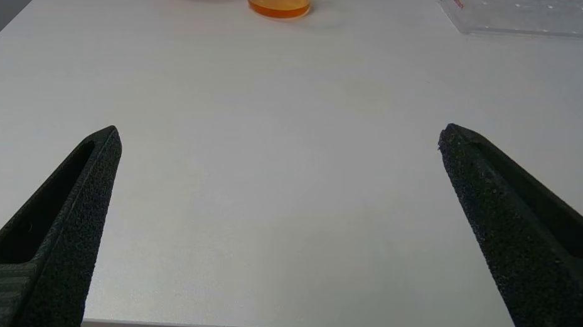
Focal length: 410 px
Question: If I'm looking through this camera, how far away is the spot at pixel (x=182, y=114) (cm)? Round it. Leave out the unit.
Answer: 32

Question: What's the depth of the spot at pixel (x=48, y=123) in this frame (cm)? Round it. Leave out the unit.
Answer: 30

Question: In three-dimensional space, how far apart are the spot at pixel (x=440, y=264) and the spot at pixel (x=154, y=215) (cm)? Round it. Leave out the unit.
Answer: 18

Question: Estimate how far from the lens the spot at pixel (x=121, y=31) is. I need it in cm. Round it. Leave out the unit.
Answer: 40

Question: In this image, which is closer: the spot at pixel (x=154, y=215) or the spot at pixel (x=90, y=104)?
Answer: spot at pixel (x=154, y=215)

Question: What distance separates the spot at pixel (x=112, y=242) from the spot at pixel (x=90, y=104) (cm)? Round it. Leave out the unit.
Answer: 14

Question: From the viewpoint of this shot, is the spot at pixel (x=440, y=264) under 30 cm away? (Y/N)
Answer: Y.

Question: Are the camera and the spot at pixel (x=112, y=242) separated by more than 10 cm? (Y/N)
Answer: Y.

